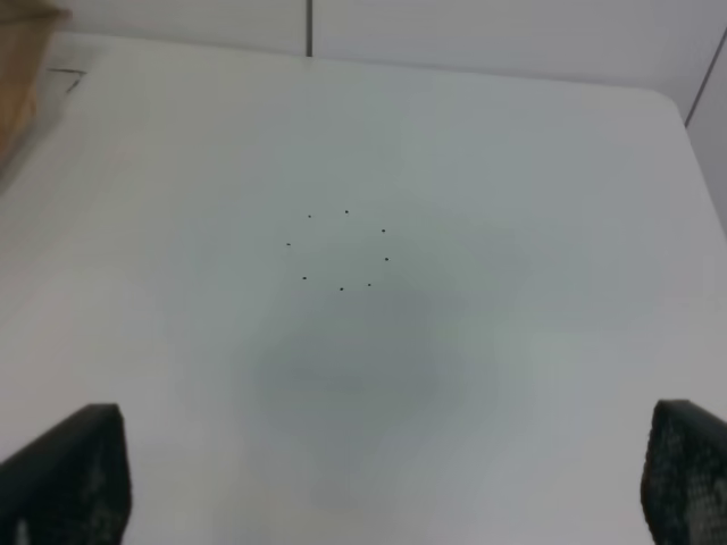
> Given 50 centimetres, is point (267,67) nearer the camera than that? Return a boolean.
false
> what's the real distance point (267,67) to point (542,399)
Round it. Write numbers in words.
forty-two centimetres
> Which one is closer to the lens, point (93,73) or point (520,240), in this image?
point (520,240)
> closest to cam between point (627,168) and point (542,399)?
point (542,399)
> Estimate how far from the lens point (428,397) is. Round it. Write numbers in words.
forty-three centimetres
> How far is point (496,501) from where the picture was taken? Round it. Write numbers in words.
thirty-nine centimetres
> Not the pixel distance, the real one: how far is point (428,397) from point (496,501)? Round it. Write numbers in words.
seven centimetres
